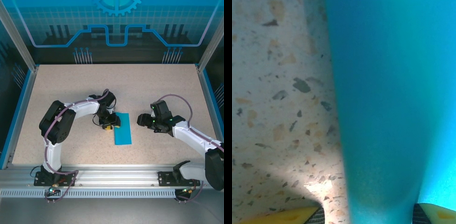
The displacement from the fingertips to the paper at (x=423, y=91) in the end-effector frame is 1.9 cm to the right, 4.8 cm up and 0.8 cm forward.
